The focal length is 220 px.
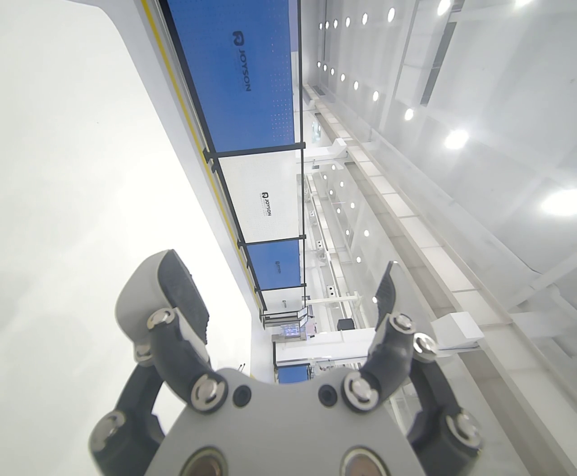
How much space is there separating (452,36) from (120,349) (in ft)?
14.953

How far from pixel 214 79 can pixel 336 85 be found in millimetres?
5936

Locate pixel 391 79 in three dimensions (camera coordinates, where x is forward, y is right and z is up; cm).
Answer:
(382.2, 205.6, 324.5)

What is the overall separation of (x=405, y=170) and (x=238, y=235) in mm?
3431

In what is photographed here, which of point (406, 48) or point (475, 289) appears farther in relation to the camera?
point (406, 48)

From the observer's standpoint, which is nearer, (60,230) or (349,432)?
(349,432)

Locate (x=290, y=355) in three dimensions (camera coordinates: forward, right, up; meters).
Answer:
(4.030, 0.140, -2.074)

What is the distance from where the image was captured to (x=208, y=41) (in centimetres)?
153.8

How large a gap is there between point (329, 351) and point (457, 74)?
4.699 metres

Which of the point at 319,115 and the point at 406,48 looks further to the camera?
the point at 319,115

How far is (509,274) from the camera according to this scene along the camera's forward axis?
7.822 ft

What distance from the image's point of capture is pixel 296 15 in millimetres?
1714

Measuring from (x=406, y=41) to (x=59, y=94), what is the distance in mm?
5128

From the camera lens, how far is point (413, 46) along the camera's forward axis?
3216 millimetres

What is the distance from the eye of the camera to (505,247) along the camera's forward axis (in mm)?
2398

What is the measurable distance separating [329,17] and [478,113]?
5.753m

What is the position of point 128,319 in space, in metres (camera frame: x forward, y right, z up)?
(0.078, -0.060, -0.027)

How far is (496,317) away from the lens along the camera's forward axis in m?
2.512

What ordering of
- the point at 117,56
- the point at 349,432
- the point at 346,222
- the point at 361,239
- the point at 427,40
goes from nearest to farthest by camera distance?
the point at 349,432
the point at 117,56
the point at 427,40
the point at 361,239
the point at 346,222

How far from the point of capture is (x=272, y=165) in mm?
2086

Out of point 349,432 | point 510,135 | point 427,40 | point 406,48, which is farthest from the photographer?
point 406,48

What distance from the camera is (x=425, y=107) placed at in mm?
3276

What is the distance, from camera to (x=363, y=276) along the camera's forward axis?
515.6 centimetres
